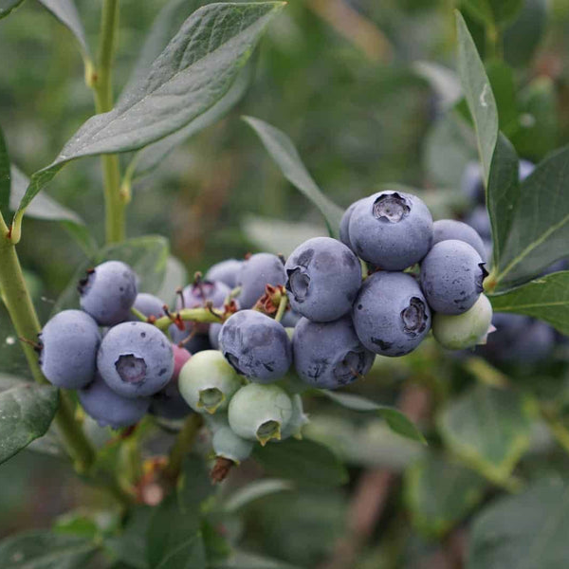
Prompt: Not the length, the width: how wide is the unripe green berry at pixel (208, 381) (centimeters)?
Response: 1.2cm

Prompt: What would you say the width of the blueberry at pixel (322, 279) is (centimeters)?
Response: 1.5cm

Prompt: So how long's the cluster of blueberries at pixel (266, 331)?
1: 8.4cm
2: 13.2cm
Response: 1

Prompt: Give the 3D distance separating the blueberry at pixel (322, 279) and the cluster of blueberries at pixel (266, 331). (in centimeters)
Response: 1.5cm

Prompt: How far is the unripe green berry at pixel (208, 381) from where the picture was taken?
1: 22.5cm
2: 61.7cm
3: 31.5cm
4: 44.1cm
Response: 1

